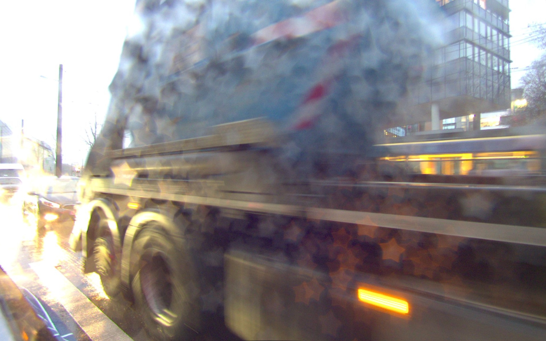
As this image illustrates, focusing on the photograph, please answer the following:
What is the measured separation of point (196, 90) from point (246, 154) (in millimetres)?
832

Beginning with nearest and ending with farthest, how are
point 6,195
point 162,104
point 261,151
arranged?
point 261,151 → point 162,104 → point 6,195

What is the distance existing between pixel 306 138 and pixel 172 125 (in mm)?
1409

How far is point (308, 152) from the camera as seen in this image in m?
2.28

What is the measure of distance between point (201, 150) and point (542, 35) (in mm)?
2313

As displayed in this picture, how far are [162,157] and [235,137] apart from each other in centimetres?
96

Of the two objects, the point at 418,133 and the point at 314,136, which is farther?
the point at 314,136

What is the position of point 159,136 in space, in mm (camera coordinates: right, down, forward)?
(-1199, -355, 3107)

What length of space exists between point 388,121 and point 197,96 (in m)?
2.07

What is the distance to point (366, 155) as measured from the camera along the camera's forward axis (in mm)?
3538

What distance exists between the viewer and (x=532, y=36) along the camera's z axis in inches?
63.6

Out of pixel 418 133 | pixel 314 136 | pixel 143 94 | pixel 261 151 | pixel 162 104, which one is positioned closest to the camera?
pixel 418 133

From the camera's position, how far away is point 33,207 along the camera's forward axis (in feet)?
27.6

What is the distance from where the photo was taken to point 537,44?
5.58ft

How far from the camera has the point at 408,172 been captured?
1.69m

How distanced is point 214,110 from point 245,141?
759 millimetres

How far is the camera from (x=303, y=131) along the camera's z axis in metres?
2.31

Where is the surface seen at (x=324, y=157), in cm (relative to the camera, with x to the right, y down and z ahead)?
(54, -12, 275)

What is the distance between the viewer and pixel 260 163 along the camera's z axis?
6.72 feet

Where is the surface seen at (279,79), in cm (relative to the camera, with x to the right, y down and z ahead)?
(8, -63, 207)

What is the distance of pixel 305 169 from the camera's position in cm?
233

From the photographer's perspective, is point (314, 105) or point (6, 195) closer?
point (314, 105)
